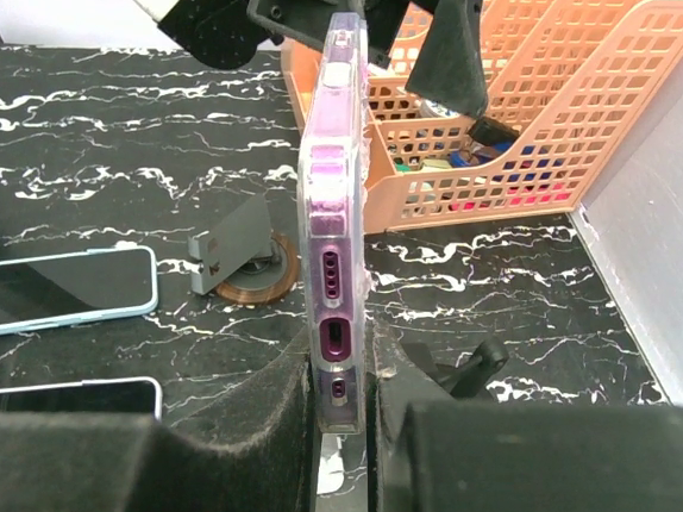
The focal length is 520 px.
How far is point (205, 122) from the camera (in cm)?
65.4
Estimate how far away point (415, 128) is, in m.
0.584
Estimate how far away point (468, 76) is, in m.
0.314
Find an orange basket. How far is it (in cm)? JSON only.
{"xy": [569, 43], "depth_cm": 53.7}
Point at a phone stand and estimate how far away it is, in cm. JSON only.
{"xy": [246, 256], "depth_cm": 47.5}
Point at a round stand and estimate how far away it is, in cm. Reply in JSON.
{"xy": [261, 283], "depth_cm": 51.3}
